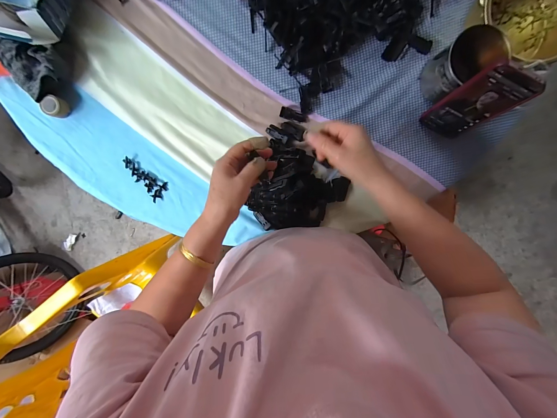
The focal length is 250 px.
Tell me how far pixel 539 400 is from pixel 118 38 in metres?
0.722

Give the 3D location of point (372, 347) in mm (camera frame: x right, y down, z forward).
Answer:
(70, 104, 187)

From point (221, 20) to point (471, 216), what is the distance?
1.457 m

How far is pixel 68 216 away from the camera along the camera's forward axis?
4.603 feet

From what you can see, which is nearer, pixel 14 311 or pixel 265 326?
pixel 265 326

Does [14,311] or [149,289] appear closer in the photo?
[149,289]

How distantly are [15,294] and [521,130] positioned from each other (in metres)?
2.667

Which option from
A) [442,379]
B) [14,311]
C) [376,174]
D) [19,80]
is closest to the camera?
[442,379]

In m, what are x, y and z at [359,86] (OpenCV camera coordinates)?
(0.154, -0.232, 0.473)

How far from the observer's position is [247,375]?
0.548 feet

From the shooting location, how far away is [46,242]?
1.422 meters

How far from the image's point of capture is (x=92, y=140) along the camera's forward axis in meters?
0.493

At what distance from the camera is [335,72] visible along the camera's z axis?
1.546 feet

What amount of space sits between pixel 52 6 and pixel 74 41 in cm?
6.7

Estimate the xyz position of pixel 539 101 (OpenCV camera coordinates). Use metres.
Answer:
(1.345, -0.551, 1.282)

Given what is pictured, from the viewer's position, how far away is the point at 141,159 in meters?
0.496

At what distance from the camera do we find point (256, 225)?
50.4cm

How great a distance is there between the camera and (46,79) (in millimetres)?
450

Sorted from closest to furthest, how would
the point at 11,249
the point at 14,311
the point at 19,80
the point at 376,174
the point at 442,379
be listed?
the point at 442,379 < the point at 376,174 < the point at 19,80 < the point at 14,311 < the point at 11,249

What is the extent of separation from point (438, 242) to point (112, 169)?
57.6cm

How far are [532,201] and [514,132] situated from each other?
39.3 cm

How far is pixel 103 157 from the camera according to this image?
1.626 feet

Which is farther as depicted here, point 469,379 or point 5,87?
point 5,87
